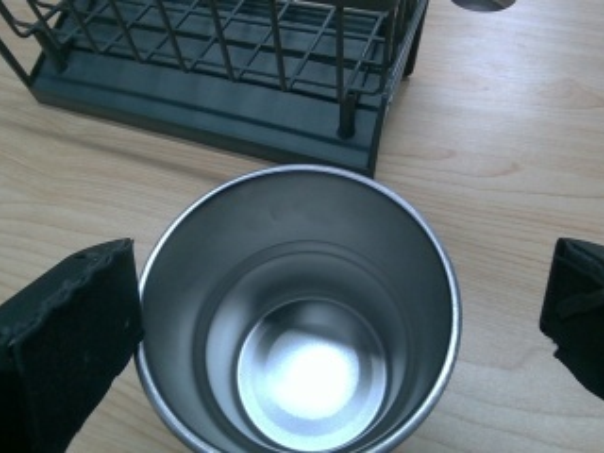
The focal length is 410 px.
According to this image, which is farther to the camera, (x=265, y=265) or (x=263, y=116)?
(x=263, y=116)

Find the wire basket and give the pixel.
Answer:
(218, 57)

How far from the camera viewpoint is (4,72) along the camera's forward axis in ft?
0.96

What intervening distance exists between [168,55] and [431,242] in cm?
18.1

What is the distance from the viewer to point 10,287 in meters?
0.20

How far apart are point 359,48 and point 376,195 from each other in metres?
0.14

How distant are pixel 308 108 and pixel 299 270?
10.1cm

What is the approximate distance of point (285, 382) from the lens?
0.542 ft

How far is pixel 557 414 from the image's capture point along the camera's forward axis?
0.507 ft

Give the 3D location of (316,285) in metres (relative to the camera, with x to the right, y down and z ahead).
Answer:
(0.006, 0.024, 0.164)

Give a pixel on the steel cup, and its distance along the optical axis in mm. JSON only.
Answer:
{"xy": [299, 316], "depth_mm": 173}

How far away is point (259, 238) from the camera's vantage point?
5.49 inches

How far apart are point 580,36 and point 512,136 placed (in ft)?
0.35

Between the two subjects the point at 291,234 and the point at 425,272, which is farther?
the point at 291,234

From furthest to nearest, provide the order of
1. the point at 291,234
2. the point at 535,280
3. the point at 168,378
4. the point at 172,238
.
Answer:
the point at 535,280
the point at 291,234
the point at 172,238
the point at 168,378

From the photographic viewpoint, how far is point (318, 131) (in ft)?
0.70

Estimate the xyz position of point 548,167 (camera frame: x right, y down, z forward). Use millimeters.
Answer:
(130, -31, 214)

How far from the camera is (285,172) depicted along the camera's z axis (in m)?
0.12

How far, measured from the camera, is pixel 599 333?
72 millimetres
